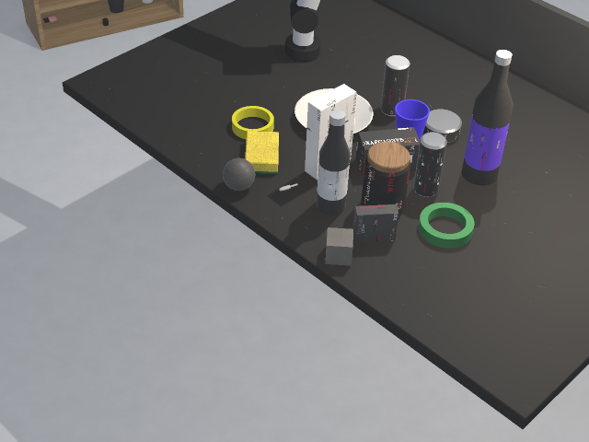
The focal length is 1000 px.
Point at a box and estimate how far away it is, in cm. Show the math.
Position in the image: (375, 223)
Edge pixels: (353, 224), (396, 222)
Size in the image = sqrt((396 - 353)**2 + (224 - 222)**2) = 43 px
Physical size ~ 8.4 cm
Distance from the camera = focal length * physical size / size in the image = 1000 * 8.4 / 43 = 195.3 cm
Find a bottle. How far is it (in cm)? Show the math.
Position in the image: (333, 168)
Edge pixels: (318, 161), (349, 163)
Size in the image = sqrt((349 - 318)**2 + (163 - 161)**2) = 31 px
Physical size ~ 5.9 cm
Distance from the camera = focal length * physical size / size in the image = 1000 * 5.9 / 31 = 190.3 cm
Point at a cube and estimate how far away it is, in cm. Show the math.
Position in the image: (339, 246)
Edge pixels: (338, 264), (340, 229)
Size in the image = sqrt((340 - 338)**2 + (264 - 229)**2) = 35 px
Physical size ~ 6.8 cm
Distance from the camera = focal length * physical size / size in the image = 1000 * 6.8 / 35 = 194.3 cm
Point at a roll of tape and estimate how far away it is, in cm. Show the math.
Position in the image: (444, 238)
Edge pixels: (419, 225), (473, 225)
Size in the image = 473 - 419 = 54 px
Physical size ~ 10.7 cm
Distance from the camera = focal length * physical size / size in the image = 1000 * 10.7 / 54 = 198.1 cm
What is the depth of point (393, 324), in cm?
180.1
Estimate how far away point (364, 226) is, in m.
1.92
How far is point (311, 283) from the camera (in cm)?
277.6
